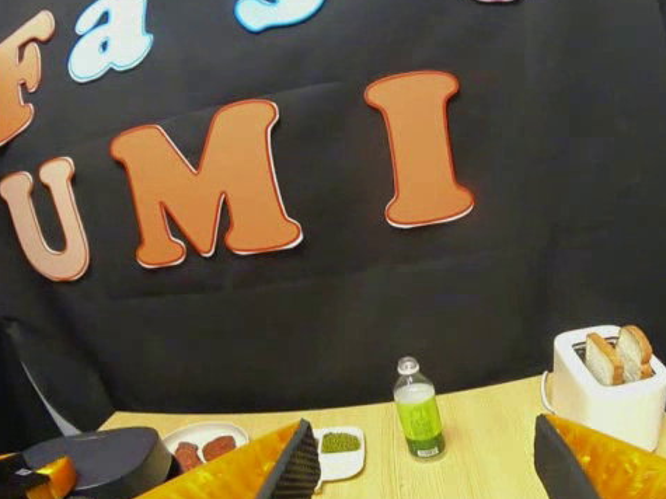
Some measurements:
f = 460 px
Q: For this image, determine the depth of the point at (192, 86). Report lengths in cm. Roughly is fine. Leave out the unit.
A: 81
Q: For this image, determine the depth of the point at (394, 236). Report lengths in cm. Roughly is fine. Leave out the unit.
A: 84
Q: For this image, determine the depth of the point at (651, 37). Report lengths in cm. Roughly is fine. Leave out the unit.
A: 67
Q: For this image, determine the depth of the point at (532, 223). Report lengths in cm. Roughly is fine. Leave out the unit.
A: 80
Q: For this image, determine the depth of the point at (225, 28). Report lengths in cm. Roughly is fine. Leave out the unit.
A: 78
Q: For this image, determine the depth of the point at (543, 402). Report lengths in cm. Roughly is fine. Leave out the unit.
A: 70
